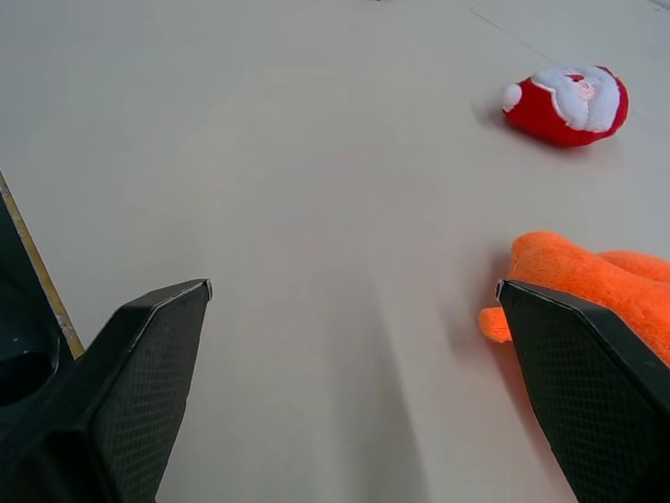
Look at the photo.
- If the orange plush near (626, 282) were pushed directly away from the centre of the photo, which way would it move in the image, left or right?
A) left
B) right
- B
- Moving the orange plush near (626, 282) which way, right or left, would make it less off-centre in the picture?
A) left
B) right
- A
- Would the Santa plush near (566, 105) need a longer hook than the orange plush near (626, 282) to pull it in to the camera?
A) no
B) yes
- B
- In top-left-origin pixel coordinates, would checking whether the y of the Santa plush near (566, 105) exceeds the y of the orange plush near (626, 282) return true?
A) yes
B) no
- B
